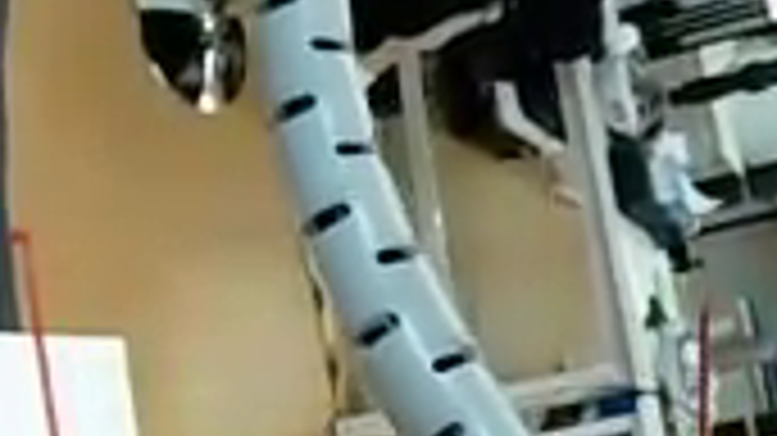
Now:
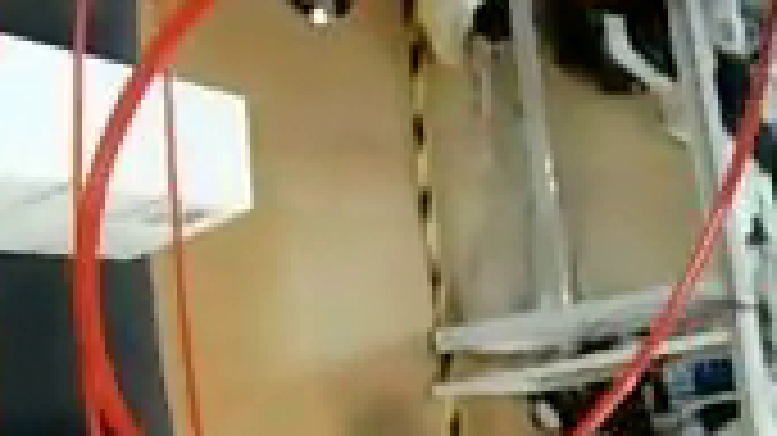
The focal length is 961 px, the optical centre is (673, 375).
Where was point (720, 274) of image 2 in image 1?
[619, 361]
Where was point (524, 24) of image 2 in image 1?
[416, 98]
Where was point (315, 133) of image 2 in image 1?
[205, 224]
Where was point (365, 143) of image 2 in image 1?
[256, 230]
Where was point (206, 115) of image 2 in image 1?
[82, 364]
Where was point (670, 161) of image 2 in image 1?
[564, 221]
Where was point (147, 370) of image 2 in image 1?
out of view
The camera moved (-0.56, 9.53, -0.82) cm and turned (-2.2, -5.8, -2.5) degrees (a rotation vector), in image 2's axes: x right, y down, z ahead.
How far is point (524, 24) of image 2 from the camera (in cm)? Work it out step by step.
In image 1: (416, 98)
Lens distortion: too large to triangulate
Depth ≈ 243.5 cm
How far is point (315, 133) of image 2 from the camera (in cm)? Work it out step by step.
In image 1: (205, 224)
Lens distortion: too large to triangulate
Depth ≈ 183.9 cm
